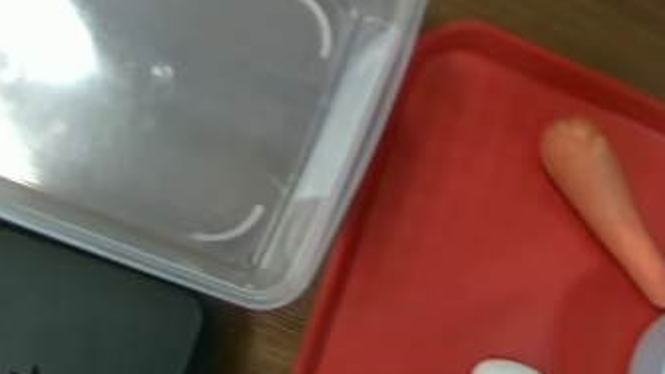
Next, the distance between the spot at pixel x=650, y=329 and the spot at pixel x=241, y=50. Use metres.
Straight line: 0.290m.
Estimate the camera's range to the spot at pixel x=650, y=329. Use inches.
Looks like 15.0in.
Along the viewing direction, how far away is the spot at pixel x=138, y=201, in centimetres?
Close to 33.4cm.
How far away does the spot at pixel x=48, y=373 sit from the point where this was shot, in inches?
It's roughly 12.6in from the lens.
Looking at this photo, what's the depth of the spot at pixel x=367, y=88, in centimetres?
I'd estimate 27.5cm.
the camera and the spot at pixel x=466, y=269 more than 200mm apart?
yes
